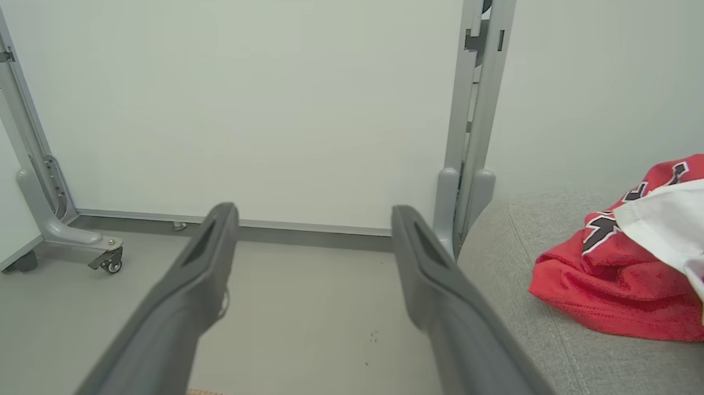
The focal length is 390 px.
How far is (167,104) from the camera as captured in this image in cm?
79.2

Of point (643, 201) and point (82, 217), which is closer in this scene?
point (643, 201)

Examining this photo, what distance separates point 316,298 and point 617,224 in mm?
574

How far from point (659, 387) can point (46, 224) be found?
107.8 centimetres

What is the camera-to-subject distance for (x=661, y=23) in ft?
2.156

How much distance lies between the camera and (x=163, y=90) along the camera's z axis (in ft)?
2.547

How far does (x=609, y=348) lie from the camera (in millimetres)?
304

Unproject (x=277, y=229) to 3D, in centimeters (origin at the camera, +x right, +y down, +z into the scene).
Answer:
(-20.2, 8.8, 101.7)

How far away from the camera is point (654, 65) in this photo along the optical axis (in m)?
0.688

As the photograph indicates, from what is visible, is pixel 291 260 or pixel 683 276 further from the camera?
pixel 291 260

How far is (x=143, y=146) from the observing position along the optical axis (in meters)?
0.847

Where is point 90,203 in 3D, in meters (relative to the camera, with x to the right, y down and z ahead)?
(-0.700, 0.019, 0.944)

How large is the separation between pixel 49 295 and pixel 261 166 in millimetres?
570

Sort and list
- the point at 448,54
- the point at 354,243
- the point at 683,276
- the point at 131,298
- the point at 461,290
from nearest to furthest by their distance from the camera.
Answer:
the point at 461,290 → the point at 683,276 → the point at 448,54 → the point at 131,298 → the point at 354,243

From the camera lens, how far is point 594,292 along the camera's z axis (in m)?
0.331

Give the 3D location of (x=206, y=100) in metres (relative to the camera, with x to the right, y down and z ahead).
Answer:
(-0.311, -0.207, 0.782)

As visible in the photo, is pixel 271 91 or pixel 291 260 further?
pixel 291 260

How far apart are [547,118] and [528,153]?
71 mm

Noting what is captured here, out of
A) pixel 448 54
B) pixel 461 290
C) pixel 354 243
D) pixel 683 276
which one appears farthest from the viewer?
pixel 354 243

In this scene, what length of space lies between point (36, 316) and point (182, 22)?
697mm

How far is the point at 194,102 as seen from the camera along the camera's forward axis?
2.578 feet

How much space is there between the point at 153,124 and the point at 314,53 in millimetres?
405

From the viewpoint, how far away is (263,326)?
73.8 cm
